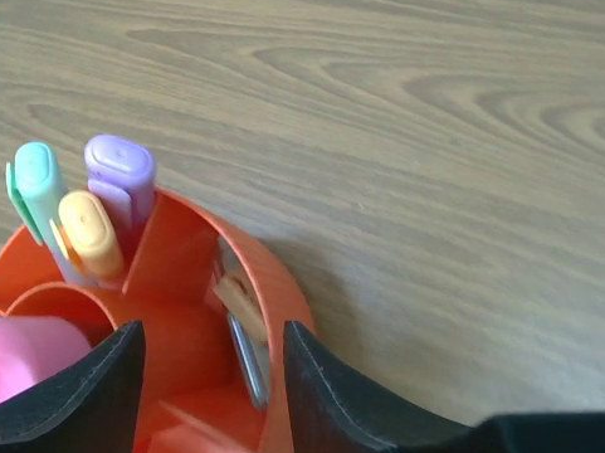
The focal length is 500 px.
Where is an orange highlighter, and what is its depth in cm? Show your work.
Position in the image: (84, 234)
Edges: (61, 252), (113, 229)
Apparent size = √((113 − 61)² + (252 − 229)²) = 57 px
Physical size ≈ 1.8 cm
Depth = focal length × physical size ÷ apparent size = 500 × 1.8 ÷ 57 = 15.8 cm
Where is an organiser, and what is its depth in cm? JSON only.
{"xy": [208, 448], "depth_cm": 25.7}
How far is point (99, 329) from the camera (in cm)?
18.3
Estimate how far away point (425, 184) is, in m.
0.244
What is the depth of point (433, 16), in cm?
25.3
